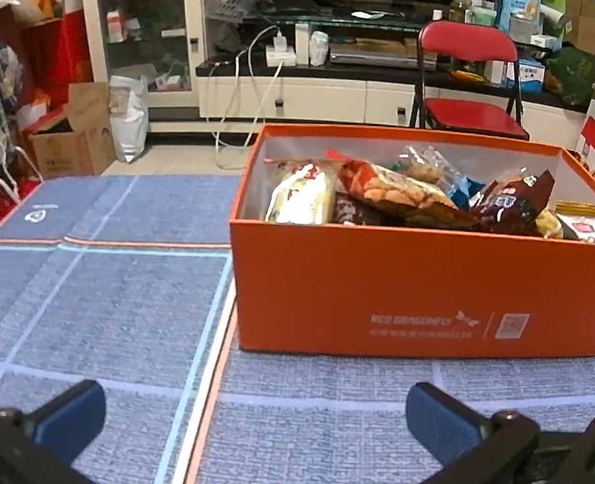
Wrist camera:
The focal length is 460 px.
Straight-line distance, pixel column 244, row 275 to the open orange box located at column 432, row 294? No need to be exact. approximately 0.1 m
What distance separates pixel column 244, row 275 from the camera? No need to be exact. approximately 0.3 m
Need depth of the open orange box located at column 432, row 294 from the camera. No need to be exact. approximately 0.3 m
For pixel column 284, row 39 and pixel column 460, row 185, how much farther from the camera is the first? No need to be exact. approximately 1.1 m
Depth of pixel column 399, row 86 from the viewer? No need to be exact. approximately 1.4 m
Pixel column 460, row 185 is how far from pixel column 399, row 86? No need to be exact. approximately 1.2 m
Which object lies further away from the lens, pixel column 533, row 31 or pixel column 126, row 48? pixel column 126, row 48
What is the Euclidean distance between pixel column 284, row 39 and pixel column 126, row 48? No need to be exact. approximately 0.6 m
